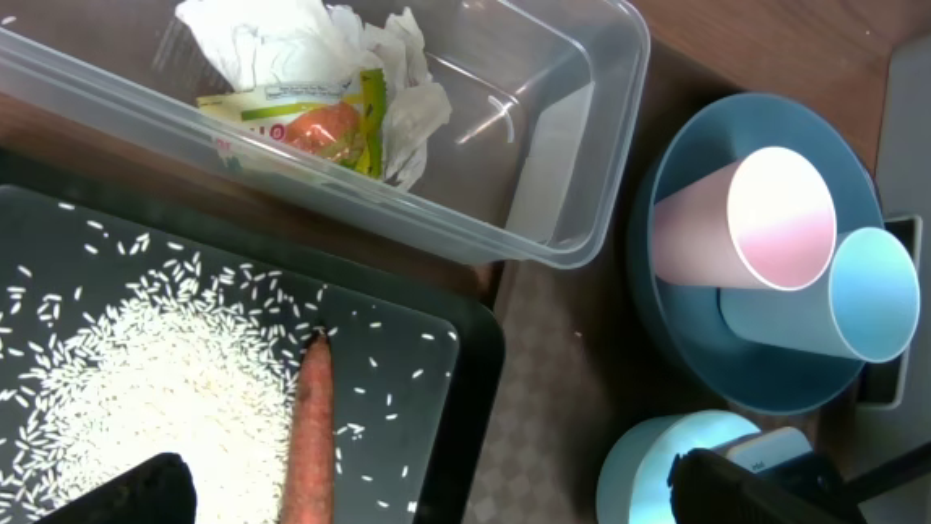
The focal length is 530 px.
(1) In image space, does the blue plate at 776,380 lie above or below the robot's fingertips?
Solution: above
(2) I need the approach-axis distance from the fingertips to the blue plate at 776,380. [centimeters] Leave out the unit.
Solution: 21.3
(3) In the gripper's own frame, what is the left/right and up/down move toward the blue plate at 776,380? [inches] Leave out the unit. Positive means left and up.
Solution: -9.0, -5.1
